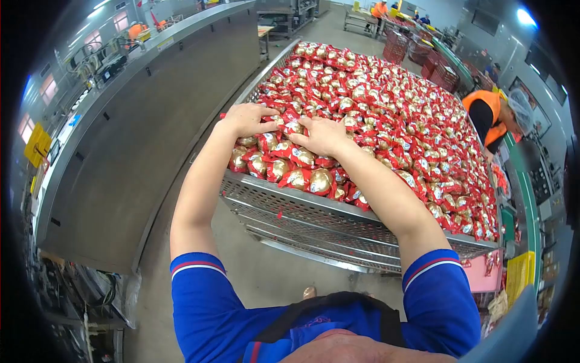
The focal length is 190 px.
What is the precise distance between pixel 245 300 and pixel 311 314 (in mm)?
1227

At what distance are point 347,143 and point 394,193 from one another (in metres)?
0.126

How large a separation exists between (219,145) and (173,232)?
17.4 centimetres

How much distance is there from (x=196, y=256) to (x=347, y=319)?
24.5cm

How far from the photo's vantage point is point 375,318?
20.7 centimetres

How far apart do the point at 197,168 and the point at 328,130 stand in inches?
10.07

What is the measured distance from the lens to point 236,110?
1.205 ft

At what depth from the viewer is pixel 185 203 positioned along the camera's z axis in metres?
0.271

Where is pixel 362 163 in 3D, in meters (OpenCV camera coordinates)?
(0.114, -0.033, 0.303)

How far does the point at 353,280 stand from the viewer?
1.304 metres

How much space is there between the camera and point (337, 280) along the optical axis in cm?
130.4

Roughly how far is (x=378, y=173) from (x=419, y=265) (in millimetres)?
161

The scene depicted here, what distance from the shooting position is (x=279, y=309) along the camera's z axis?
0.868 ft

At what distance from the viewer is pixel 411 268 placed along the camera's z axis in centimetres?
20.1

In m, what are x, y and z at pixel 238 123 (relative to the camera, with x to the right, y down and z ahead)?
(-0.115, -0.119, 0.351)

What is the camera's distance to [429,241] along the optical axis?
0.699 feet

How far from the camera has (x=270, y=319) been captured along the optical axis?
0.216 m

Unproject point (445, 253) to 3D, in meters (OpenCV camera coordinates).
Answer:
(0.206, 0.097, 0.180)
